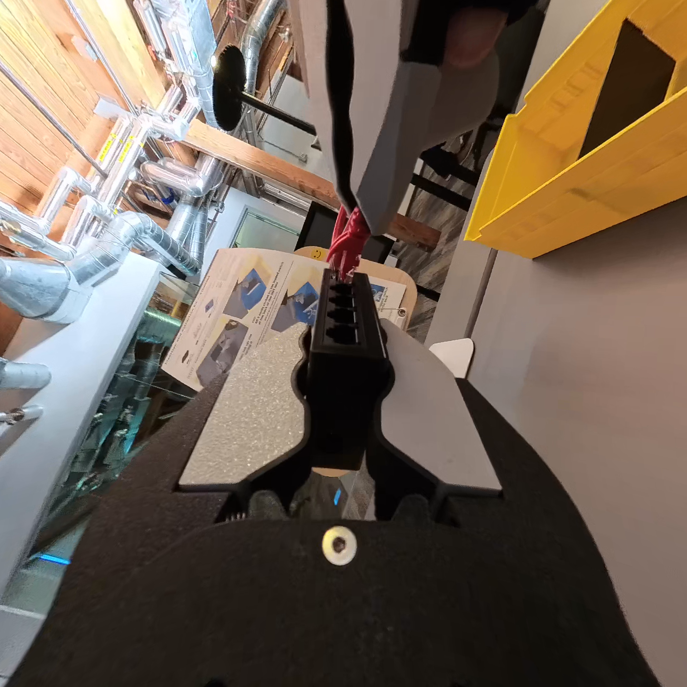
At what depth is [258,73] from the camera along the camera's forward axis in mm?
4141

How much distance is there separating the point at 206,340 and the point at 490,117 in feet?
10.111

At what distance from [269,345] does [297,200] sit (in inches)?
203.14

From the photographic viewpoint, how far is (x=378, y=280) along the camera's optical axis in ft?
1.541

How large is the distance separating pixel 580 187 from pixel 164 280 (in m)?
3.214

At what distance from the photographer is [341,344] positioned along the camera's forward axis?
0.090 metres

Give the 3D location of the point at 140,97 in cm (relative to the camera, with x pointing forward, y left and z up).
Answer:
(243.4, 171.1, 207.7)

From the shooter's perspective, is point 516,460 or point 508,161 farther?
point 508,161

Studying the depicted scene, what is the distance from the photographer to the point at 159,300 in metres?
3.669

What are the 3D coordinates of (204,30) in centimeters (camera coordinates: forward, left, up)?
(230.5, 110.9, 250.5)

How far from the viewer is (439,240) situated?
3086 mm

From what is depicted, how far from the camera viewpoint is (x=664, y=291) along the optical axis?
0.796 ft

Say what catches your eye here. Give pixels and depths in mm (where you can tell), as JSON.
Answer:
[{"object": "yellow bin", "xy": [580, 156]}, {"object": "grey table", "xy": [594, 371], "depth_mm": 272}, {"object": "black network switch", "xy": [344, 356], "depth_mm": 85}, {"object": "plug", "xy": [347, 256], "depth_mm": 130}]

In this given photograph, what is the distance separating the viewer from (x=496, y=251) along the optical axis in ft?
1.712

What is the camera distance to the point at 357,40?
8.8cm

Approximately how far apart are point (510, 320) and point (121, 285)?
3073 millimetres

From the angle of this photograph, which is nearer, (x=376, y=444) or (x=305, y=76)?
(x=376, y=444)

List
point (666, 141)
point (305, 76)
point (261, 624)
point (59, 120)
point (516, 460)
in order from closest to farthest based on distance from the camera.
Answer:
point (261, 624) < point (516, 460) < point (305, 76) < point (666, 141) < point (59, 120)
